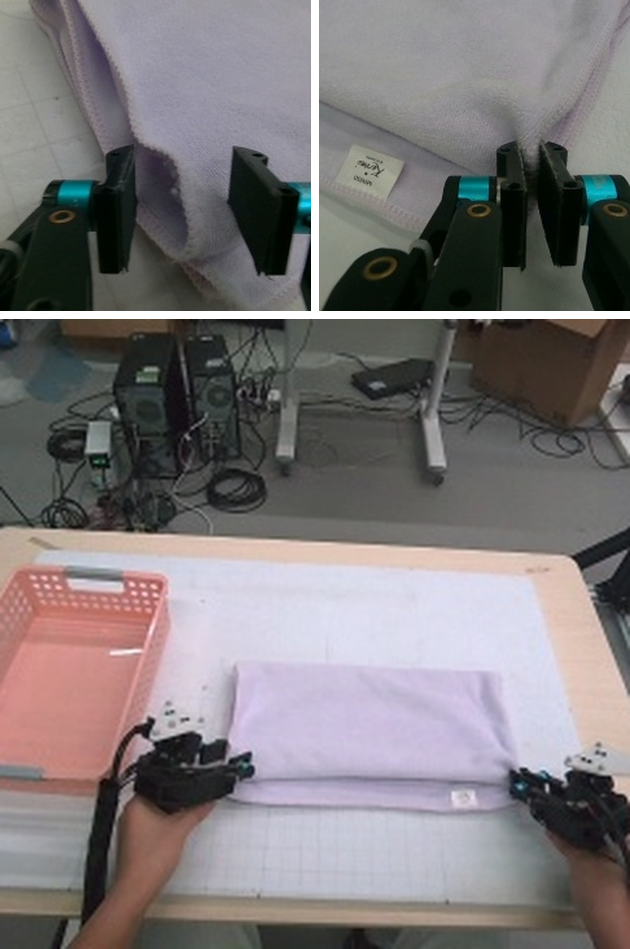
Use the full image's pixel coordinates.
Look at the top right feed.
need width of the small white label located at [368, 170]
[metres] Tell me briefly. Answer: Approximately 0.021 m.
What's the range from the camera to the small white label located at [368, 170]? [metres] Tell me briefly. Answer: Roughly 0.132 m.
